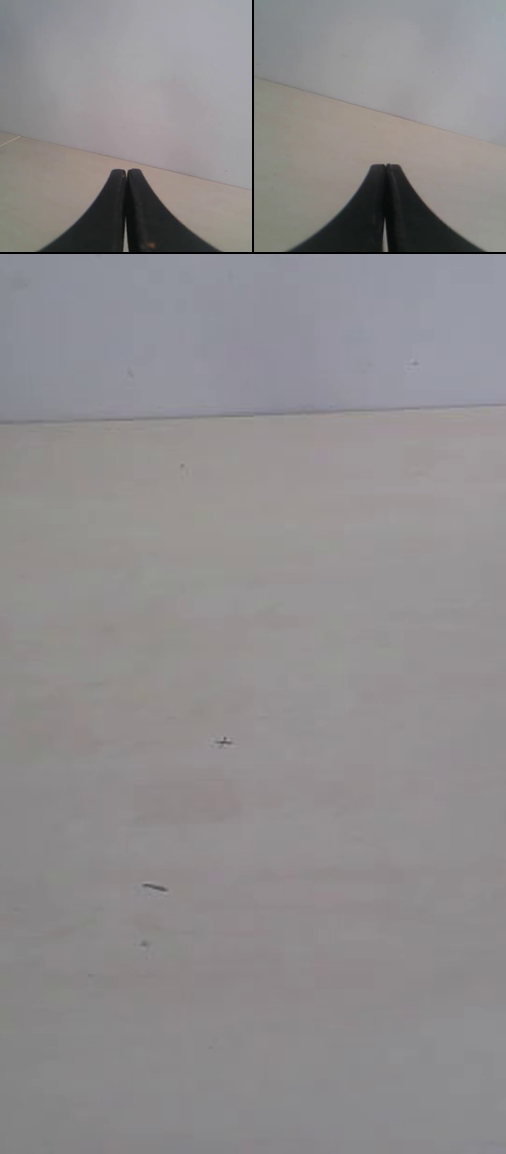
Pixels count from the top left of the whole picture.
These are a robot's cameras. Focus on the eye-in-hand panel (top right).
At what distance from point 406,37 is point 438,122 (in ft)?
0.997

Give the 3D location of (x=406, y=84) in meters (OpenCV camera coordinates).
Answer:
(0.072, -0.111, 0.691)

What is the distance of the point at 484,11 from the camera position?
23.39 inches

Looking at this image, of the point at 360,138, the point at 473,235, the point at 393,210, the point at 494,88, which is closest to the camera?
the point at 393,210

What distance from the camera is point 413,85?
0.697 metres

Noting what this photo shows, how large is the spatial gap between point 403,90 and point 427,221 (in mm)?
643

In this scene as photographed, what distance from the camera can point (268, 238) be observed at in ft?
1.144

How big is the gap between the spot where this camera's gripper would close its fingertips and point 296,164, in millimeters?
370

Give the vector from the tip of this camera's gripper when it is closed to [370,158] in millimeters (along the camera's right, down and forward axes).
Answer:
(-25, 43, 429)

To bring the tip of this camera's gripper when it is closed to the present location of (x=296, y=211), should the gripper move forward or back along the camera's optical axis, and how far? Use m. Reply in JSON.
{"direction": "forward", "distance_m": 0.272}

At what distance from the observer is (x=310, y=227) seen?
1.255 feet

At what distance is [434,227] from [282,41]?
57.9cm

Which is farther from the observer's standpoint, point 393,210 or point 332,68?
point 332,68

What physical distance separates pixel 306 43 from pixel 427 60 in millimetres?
297

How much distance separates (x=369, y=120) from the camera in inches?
26.00

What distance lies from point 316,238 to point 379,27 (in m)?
0.571

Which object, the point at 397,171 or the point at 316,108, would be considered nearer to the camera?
the point at 397,171

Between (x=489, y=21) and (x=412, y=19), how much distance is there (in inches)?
7.69

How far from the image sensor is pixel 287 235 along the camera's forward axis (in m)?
0.361

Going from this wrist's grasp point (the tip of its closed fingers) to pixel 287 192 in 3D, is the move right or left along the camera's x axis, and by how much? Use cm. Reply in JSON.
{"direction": "left", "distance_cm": 14.6}

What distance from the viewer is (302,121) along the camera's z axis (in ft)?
1.804

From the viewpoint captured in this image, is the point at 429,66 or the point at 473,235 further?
the point at 429,66

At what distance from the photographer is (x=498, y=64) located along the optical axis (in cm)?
69.9

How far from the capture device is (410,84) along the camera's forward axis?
2.271ft

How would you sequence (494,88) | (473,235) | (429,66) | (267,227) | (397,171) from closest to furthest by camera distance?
(397,171), (267,227), (473,235), (429,66), (494,88)

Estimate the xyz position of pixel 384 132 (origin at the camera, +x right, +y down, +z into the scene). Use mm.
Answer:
(11, 16, 647)

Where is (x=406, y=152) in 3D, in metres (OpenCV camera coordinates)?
(0.064, 0.063, 0.621)
